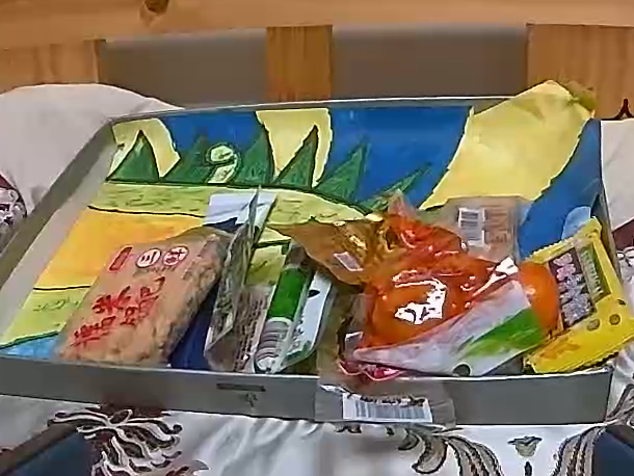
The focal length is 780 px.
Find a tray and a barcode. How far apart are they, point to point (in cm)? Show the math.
Tray: pixel (560, 398), depth ≈ 31.9 cm
Barcode: pixel (359, 407), depth ≈ 29.4 cm
Gap across the image ≈ 8.7 cm
Depth gap = 31.9 - 29.4 = 2.5 cm
Total distance = √(gap across the image² + depth gap²) = √(8.7² + 2.5²) = 9.1 cm
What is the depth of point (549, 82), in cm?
49.6
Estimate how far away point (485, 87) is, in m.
0.558
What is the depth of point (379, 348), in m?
0.321
